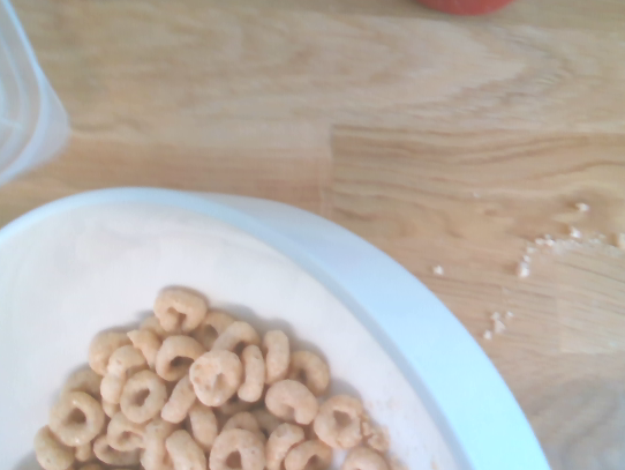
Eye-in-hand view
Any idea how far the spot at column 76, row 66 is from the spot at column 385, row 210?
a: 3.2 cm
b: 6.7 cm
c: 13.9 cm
c
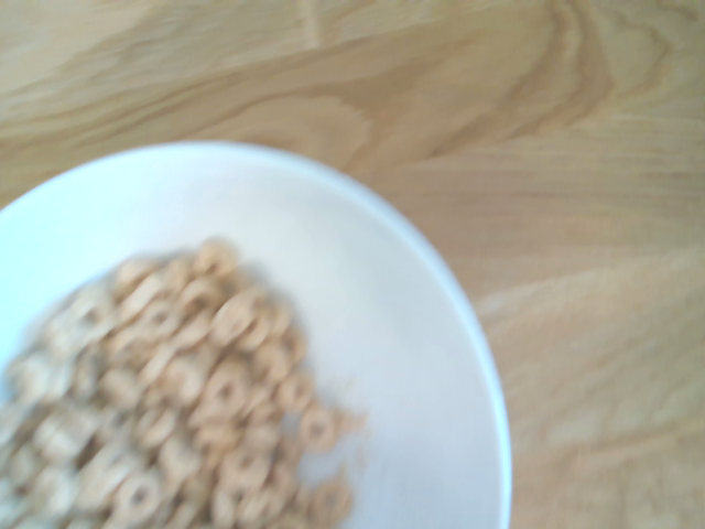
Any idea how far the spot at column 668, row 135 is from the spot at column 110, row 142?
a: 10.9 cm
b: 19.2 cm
b
